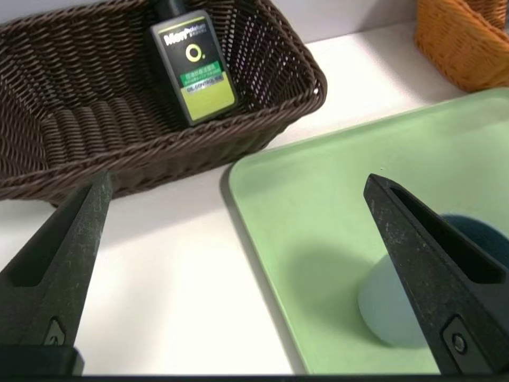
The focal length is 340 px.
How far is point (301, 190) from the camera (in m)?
0.35
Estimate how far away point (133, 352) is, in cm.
27.1
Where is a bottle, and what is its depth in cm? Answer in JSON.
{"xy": [193, 68], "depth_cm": 33.4}
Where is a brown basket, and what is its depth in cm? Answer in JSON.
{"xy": [63, 115], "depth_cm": 38.9}
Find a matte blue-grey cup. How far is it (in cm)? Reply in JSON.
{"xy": [386, 311], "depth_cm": 23.4}
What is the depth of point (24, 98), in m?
0.36
